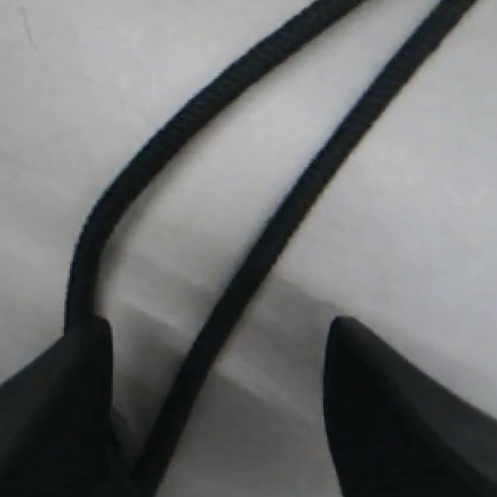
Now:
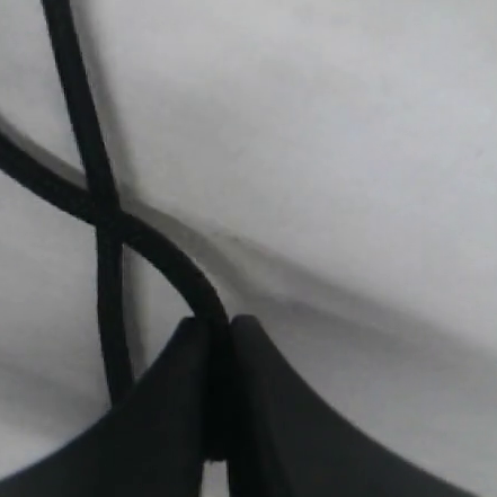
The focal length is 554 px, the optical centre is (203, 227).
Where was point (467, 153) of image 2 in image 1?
out of view
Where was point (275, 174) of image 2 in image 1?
out of view
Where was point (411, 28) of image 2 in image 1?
out of view
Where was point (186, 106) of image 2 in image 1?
out of view
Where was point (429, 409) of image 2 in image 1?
out of view
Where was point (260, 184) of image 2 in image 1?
out of view
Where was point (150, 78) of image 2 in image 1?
out of view
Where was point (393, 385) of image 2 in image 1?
out of view
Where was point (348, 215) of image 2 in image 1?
out of view
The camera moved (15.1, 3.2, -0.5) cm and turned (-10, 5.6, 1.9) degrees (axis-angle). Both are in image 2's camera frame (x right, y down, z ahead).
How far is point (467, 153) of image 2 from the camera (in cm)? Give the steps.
Match in image 1: out of view, so can't triangulate
Depth ≈ 14.8 cm
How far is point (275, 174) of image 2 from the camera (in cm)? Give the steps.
Match in image 1: out of view, so can't triangulate
Depth ≈ 15.1 cm
